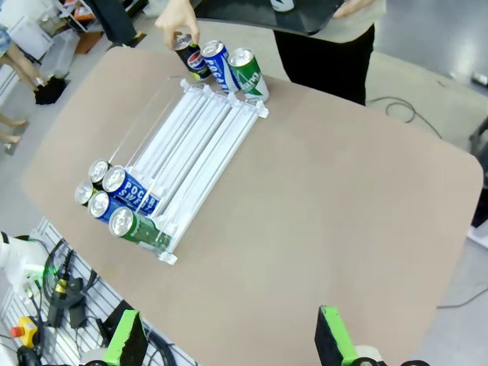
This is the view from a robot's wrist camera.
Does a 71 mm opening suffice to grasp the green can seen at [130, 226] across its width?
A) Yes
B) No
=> A
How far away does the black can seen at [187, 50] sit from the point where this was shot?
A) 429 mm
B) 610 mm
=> B
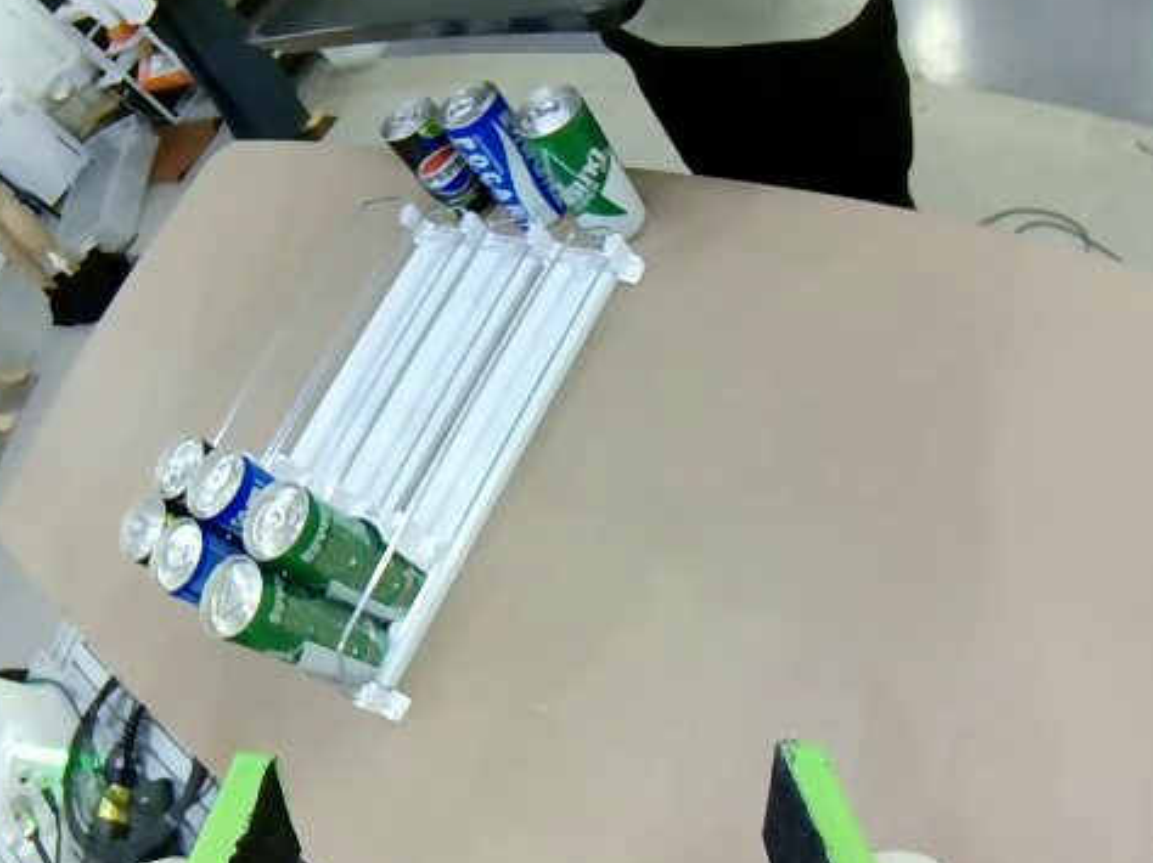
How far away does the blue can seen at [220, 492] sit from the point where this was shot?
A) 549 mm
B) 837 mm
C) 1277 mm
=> A
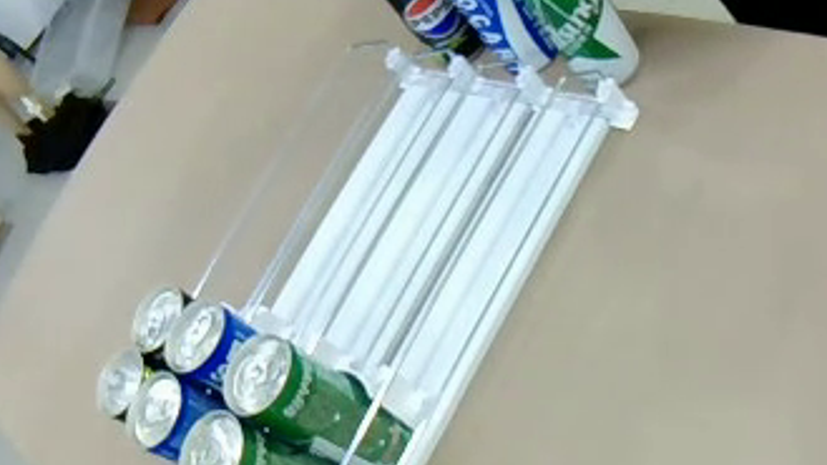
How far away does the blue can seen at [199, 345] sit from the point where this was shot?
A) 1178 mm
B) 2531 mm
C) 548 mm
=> C
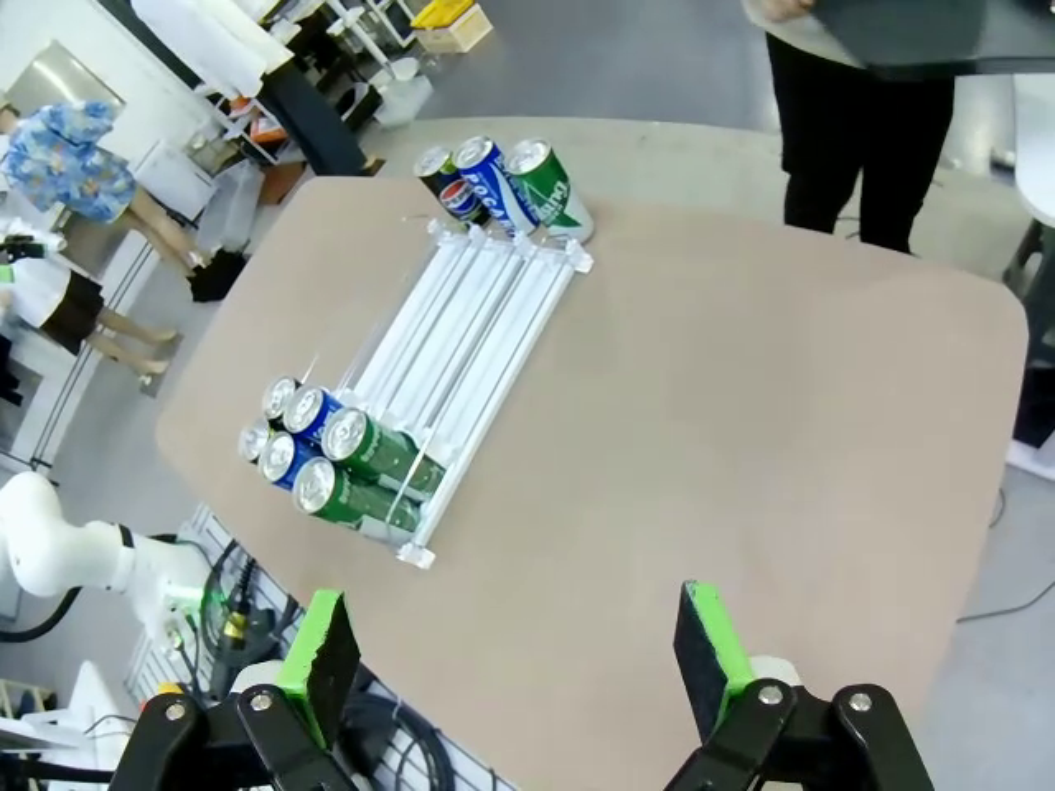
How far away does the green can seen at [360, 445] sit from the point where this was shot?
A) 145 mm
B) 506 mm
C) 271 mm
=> B
